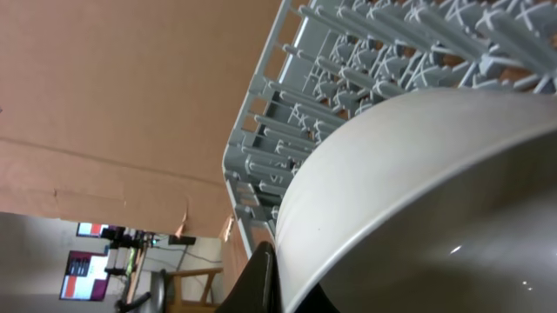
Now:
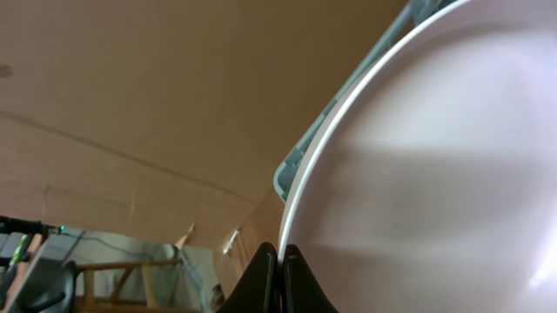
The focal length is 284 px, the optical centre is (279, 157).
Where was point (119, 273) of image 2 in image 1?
[204, 279]
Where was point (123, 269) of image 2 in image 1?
[205, 276]
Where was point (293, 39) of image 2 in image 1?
[214, 31]
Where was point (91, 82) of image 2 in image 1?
[58, 106]
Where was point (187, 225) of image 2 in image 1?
[181, 216]
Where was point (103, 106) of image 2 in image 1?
[72, 123]
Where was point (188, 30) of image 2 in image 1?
[116, 49]
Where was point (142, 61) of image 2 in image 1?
[89, 82]
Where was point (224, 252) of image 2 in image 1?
[225, 240]
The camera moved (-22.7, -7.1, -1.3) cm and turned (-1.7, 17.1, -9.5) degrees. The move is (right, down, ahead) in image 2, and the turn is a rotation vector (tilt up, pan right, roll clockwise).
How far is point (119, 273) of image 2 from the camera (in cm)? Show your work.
In image 1: (204, 279)
Lens distortion: small
Corrected for the turn = (204, 279) rotated by (1.7, -17.1, 9.5) degrees = (82, 263)
Disparity in x = 82 - 119 = -37 px
Pixels from centre = 82 - 279 = -197 px
Depth = (focal length * move right - pixels from centre * move ahead) / disparity = (284 * (-22.7) - (-197) * (-1.3)) / (-37) = (-6446.8 - 256.1) / (-37) = -6702.9 / (-37) = 181.2 cm
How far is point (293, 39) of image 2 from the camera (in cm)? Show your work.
In image 1: (214, 31)
Lens distortion: small
Corrected for the turn = (214, 31) rotated by (1.7, -17.1, 9.5) degrees = (141, -12)
Disparity in x = 141 - 293 = -152 px
Pixels from centre = 141 - 279 = -138 px
Depth = (focal length * move right - pixels from centre * move ahead) / disparity = (284 * (-22.7) - (-138) * (-1.3)) / (-152) = (-6446.8 - 179.4) / (-152) = -6626.2 / (-152) = 43.6 cm
